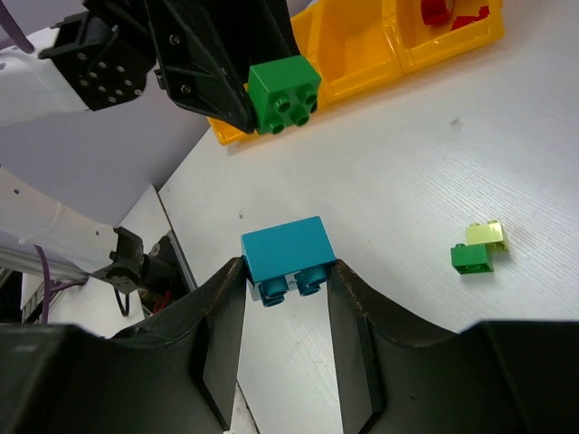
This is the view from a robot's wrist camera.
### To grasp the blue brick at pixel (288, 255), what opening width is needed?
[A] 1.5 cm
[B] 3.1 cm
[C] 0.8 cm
[B]

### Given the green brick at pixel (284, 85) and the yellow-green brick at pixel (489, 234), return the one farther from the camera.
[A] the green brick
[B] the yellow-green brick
[B]

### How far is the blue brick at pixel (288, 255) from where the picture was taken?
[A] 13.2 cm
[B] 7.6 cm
[A]

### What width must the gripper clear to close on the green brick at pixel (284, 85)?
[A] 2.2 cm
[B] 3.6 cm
[B]

